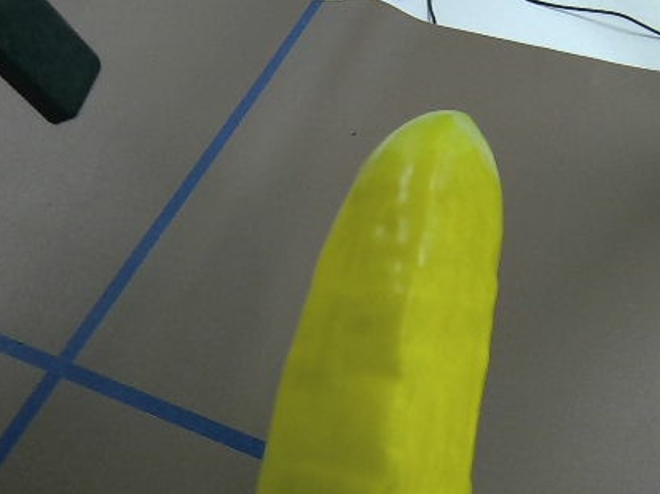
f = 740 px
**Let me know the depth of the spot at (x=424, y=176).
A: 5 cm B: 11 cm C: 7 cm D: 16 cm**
D

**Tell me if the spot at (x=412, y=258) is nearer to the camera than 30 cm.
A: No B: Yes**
B

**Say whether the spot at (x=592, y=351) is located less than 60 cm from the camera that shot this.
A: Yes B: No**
A

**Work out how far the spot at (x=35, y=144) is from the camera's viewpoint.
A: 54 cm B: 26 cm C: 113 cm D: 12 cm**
A

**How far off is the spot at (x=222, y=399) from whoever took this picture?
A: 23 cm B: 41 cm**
B

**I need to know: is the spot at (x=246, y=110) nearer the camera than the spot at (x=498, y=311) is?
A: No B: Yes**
A

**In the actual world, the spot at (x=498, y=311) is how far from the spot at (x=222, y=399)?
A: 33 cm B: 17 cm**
B

